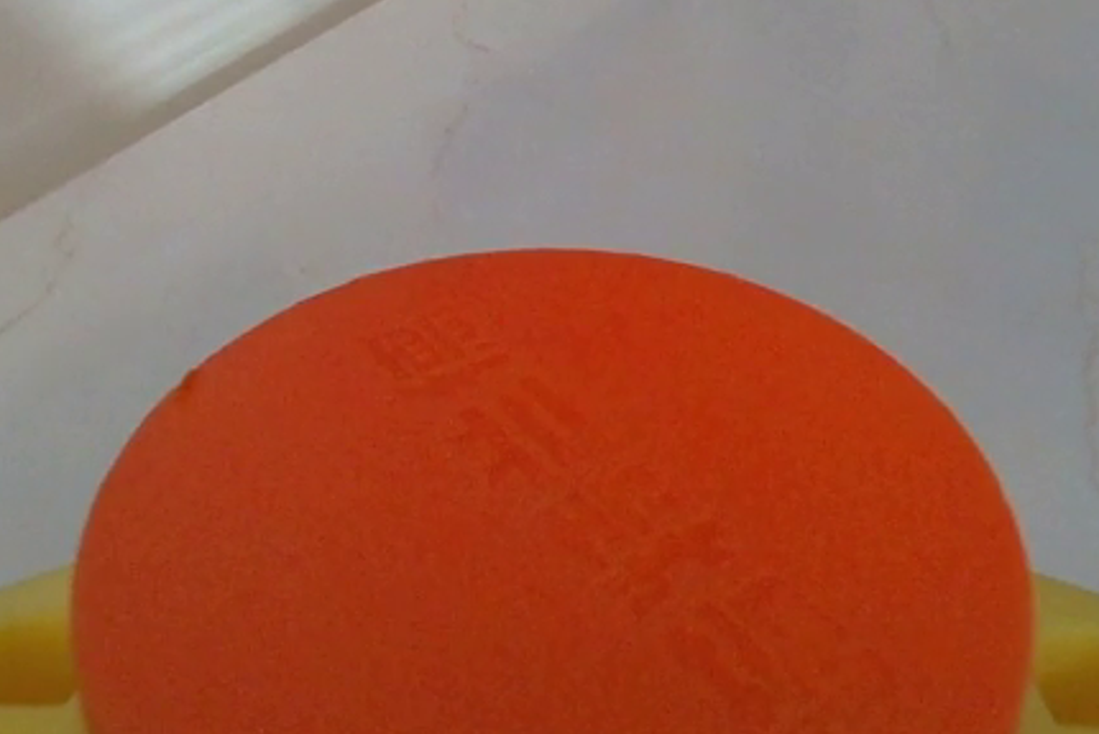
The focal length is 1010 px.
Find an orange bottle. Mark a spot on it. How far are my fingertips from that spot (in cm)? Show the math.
Where the fingertips would meet: at (558, 581), depth ≈ 9.4 cm
Orange bottle: at (550, 530), depth ≈ 6.3 cm
Forward = object depth − fingertip depth = 6.3 − 9.4 = -3.1 cm
Right of the fingertips ≈ -0.1 cm
Down from the fingertips ≈ -1.4 cm
Total distance = √(forward² + right² + down²) = √((-3.1)² + (-0.1)² + (-1.4)²) = 3.4 cm
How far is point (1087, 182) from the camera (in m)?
0.407
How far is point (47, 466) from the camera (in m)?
0.365
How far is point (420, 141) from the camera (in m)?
0.471
